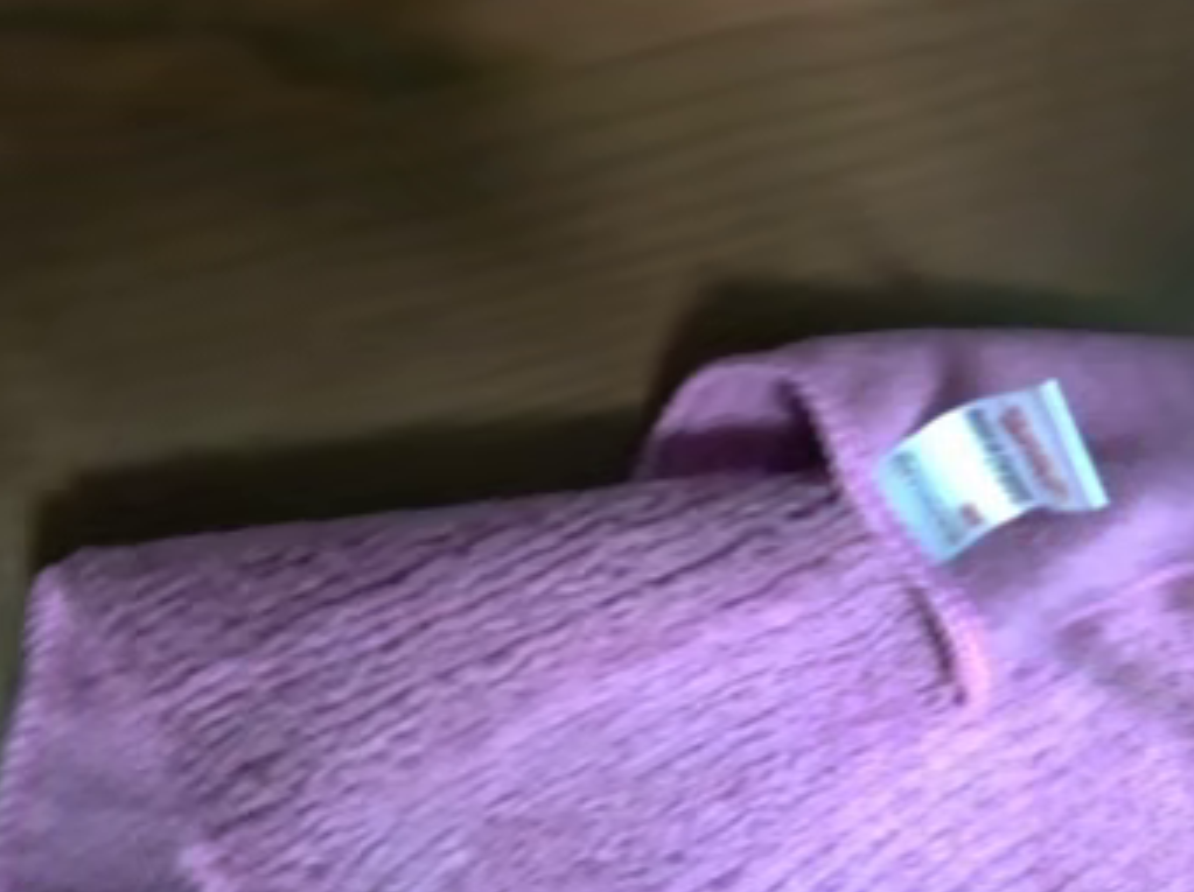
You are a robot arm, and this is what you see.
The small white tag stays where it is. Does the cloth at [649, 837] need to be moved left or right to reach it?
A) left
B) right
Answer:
B)
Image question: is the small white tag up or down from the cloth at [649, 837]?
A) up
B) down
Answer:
A)
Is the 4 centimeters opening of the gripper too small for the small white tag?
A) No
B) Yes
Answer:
A)
